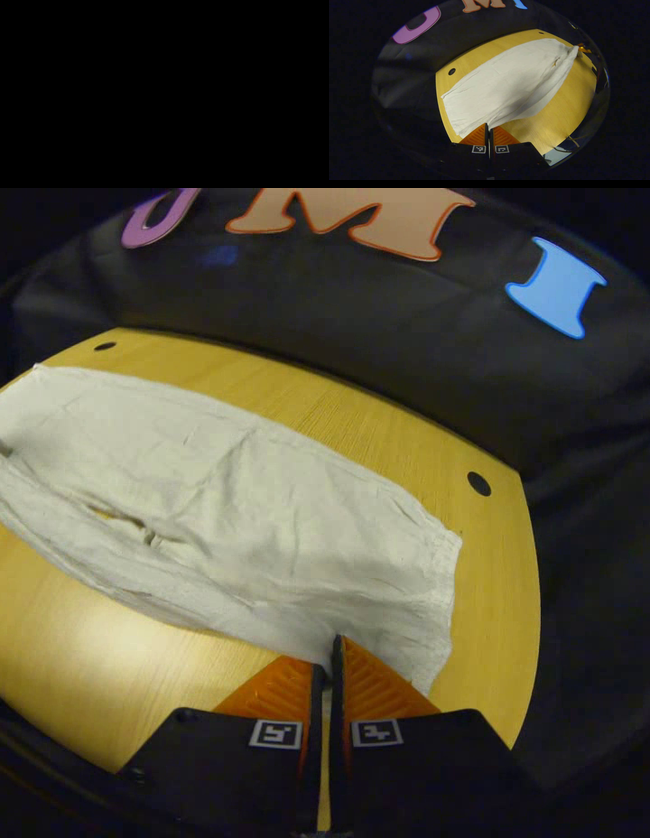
[request] Quick one: depth of the spot at pixel 448,37? Roughly is fine. Spell it out.
[reply] two hundred sixty-seven millimetres
[request] How far away from the viewer does the spot at pixel 441,59 sit? Roughly is fine. Spell it out.
[reply] three hundred sixty-one millimetres
[request] Could you tell me how far apart the spot at pixel 482,32 and the spot at pixel 486,42 really are? Roughly is fine. Spell it out.
[reply] eighty-one millimetres
[request] Give me the range from the camera to the spot at pixel 464,41. Roughly is fine. Spell it out.
[reply] three hundred thirty-nine millimetres
[request] Give me the range from the camera to the spot at pixel 511,36. Roughly is fine. Spell it out.
[reply] three hundred eighty-six millimetres
[request] Does the spot at pixel 482,32 fall at a range of less than 750 millimetres from the camera?
[reply] yep
[request] Now find how far the spot at pixel 441,59 is from the spot at pixel 511,36. Roughly is fine. Spell it out.
[reply] four hundred sixty-two millimetres
